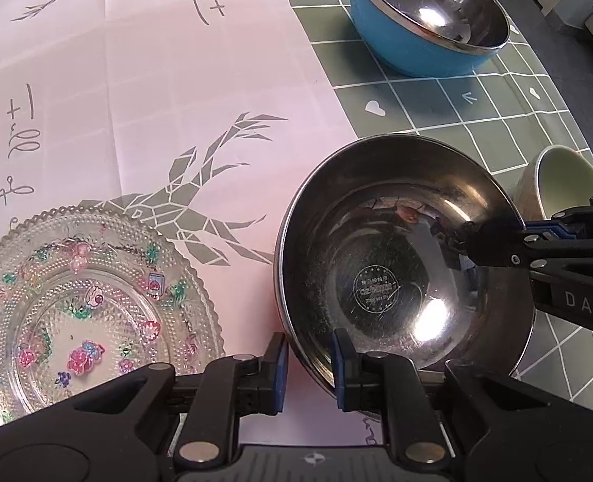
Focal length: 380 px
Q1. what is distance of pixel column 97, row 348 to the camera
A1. 7in

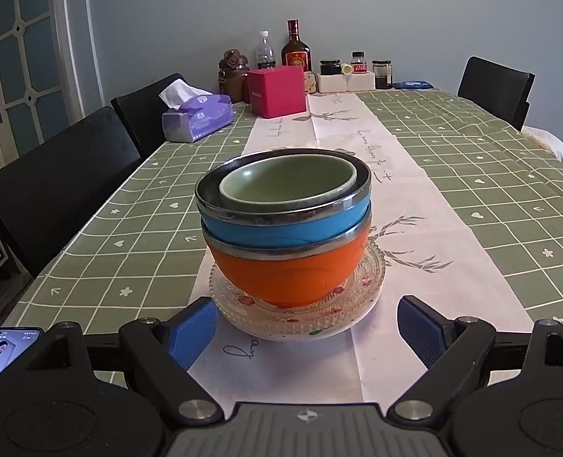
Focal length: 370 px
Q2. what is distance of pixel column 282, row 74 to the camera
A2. 35in

